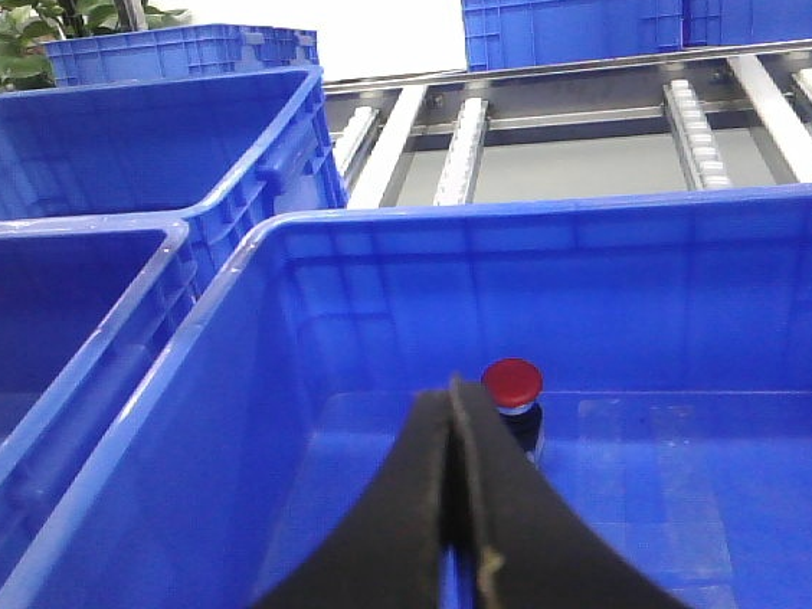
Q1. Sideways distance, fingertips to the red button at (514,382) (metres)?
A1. About 0.043 m right.

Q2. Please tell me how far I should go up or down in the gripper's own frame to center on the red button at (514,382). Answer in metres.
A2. Move 0.163 m down.

